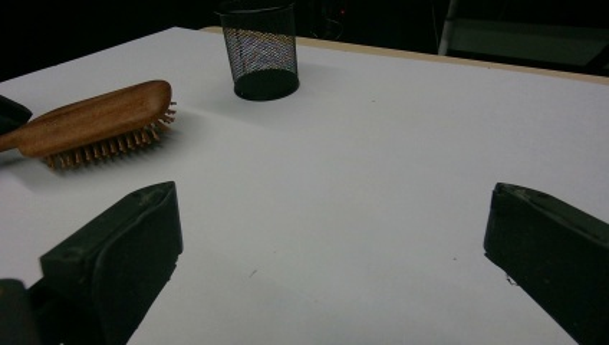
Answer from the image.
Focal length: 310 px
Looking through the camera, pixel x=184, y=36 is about 23 in away.
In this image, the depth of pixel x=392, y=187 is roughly 9 in.
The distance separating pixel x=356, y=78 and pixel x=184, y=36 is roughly 15 in.
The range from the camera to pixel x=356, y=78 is 16 in.
